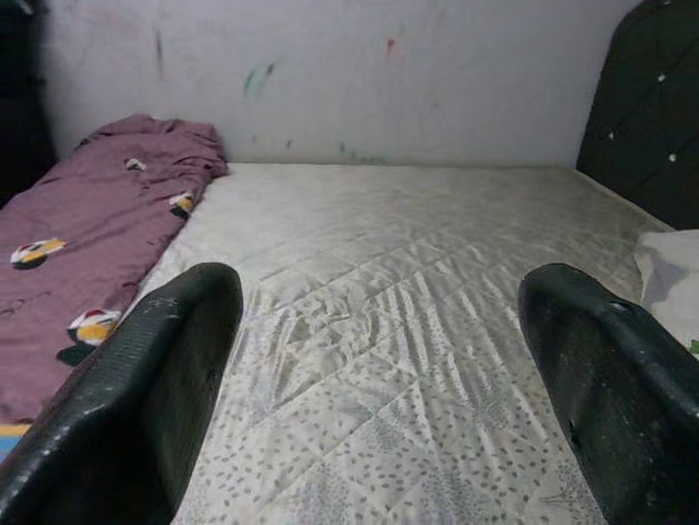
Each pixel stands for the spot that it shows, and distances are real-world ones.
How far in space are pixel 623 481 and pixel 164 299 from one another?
0.079m

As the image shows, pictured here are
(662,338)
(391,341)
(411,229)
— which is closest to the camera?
(662,338)

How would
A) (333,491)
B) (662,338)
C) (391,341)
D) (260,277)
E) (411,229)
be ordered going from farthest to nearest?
(411,229) → (260,277) → (391,341) → (333,491) → (662,338)

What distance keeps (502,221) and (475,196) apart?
0.597 ft

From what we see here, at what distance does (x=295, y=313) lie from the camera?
30.33 inches

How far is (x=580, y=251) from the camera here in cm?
102.4

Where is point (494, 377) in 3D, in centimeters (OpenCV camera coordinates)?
(20.8, 16.8, 64.6)

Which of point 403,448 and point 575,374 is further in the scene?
point 403,448

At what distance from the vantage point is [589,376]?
2.93 inches

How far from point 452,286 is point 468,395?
0.289m

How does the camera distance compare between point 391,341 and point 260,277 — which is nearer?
point 391,341

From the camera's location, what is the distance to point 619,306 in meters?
0.072

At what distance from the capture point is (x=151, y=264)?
894 mm

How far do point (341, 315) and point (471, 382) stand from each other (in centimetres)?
24.5

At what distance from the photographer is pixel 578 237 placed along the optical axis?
1.084 m

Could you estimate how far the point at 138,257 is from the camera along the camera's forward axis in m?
0.892

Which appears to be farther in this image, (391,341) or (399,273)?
(399,273)

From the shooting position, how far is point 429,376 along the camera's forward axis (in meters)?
0.644

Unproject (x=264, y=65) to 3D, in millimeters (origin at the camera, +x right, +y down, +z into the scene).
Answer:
(-272, -623, 1400)

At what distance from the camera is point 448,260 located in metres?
0.955

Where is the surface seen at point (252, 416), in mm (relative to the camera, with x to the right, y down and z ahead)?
(-126, 198, 572)

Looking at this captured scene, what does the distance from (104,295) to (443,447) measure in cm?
60.8

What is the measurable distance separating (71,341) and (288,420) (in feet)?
1.183
